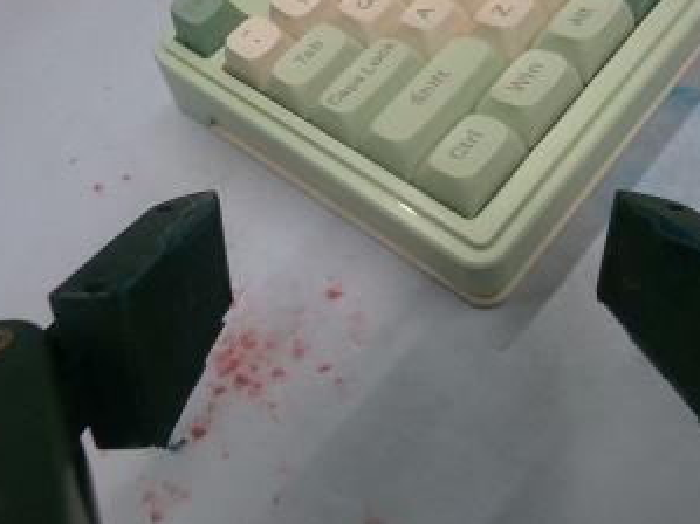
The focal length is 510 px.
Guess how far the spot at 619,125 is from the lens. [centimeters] 11.9
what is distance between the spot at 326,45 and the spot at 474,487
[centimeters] 11.9
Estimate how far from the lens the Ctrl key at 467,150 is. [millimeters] 114
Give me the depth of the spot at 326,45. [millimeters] 142
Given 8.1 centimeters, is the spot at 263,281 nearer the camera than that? no
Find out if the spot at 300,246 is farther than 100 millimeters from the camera yes
